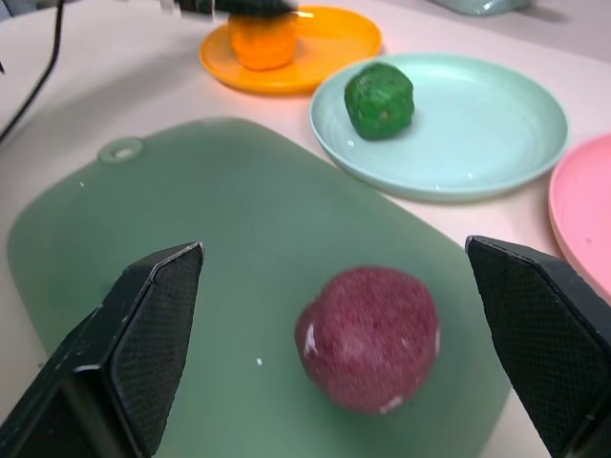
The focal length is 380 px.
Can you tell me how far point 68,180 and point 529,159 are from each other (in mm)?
342

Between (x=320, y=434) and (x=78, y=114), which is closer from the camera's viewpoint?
(x=320, y=434)

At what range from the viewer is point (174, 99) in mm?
373

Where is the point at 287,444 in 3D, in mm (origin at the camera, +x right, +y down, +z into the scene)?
(-6, 93, 162)

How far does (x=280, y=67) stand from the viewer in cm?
39.4

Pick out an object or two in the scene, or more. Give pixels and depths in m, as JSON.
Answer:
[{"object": "maroon ball", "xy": [369, 336], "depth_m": 0.142}]

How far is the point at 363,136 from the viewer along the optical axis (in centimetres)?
30.1

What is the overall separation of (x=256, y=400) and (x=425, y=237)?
13.6 centimetres

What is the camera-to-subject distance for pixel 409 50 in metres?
0.406

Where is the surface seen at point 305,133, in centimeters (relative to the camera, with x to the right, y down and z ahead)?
(0.4, -8.1, 31.9)

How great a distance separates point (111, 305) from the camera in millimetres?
64

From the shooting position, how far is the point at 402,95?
0.920 feet

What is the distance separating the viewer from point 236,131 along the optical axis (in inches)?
12.77

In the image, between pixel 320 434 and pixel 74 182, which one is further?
pixel 74 182

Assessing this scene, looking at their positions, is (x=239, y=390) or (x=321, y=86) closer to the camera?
(x=239, y=390)

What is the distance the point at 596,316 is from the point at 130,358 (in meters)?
0.076

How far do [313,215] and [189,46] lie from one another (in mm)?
325

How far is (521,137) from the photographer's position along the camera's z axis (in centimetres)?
28.1
